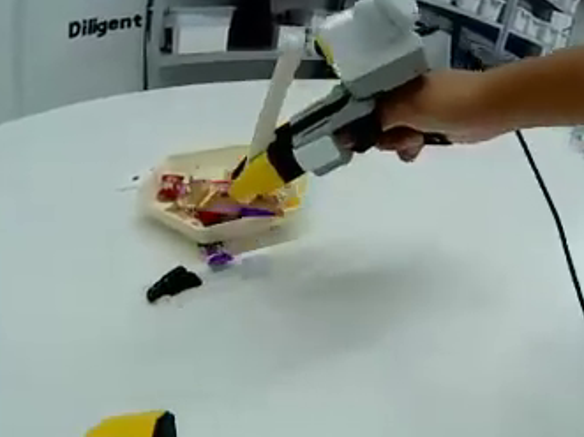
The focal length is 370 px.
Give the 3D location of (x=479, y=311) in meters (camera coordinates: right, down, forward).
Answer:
(0.178, 0.089, 0.319)

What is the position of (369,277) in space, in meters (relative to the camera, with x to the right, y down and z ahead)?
(0.076, 0.058, 0.358)

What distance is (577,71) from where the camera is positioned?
0.185 metres

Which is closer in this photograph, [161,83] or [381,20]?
[381,20]

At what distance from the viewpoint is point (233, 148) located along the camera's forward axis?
0.540 meters

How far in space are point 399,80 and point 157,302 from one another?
270mm

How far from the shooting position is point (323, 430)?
0.718 feet

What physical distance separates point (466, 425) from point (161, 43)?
2453 mm

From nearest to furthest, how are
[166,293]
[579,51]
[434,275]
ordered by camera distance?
[579,51] → [166,293] → [434,275]

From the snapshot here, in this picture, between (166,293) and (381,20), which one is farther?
(166,293)

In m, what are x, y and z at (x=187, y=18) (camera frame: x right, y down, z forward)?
(-0.685, -1.170, 1.935)

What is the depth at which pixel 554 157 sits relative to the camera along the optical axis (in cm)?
81.9

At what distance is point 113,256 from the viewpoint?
1.205 feet

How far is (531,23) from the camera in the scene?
2949 mm

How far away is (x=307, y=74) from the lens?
2.819m

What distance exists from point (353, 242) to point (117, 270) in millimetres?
257

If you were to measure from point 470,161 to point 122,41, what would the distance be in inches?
97.24

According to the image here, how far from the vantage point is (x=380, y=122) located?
0.270 metres

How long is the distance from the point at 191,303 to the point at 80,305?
0.114 m

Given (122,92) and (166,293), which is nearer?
(166,293)

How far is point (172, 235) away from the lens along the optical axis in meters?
0.403

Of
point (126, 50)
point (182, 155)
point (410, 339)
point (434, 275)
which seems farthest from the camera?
point (126, 50)

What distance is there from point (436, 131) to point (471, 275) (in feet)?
0.597
